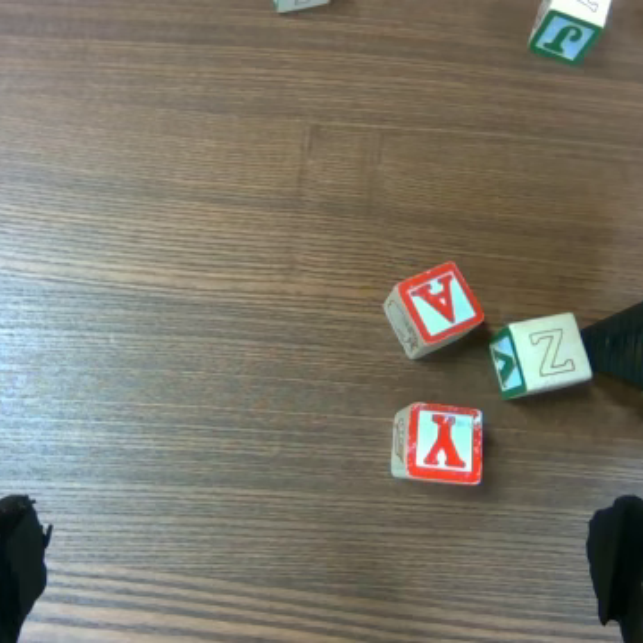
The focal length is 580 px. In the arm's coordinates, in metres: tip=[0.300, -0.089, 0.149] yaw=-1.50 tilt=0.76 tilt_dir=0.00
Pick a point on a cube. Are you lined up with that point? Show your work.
Cube: at (436, 447)
Going straight down, the gripper lands at: (297, 511)
Gap right in the picture: about 0.053 m
Gap up in the picture: about 0.024 m
Picture right, in the arm's axes = (cos(yaw), sin(yaw)) = (cos(-1.50), sin(-1.50)) = (0.071, -0.997)
Picture up, in the arm's axes = (-sin(yaw), cos(yaw)) = (0.997, 0.071)
Move = gap right * picture right + gap up * picture up = 0.053 * (0.071, -0.997) + 0.024 * (0.997, 0.071) = (0.028, -0.051) m
New position = tip + move = (0.300, -0.089) + (0.028, -0.051) = (0.328, -0.140) m
Distance to move = sqrt(0.028^2 + (-0.051)^2) = 0.058 m
Lined up (within 0.02 m)? 0.058 >= 0.02, so no
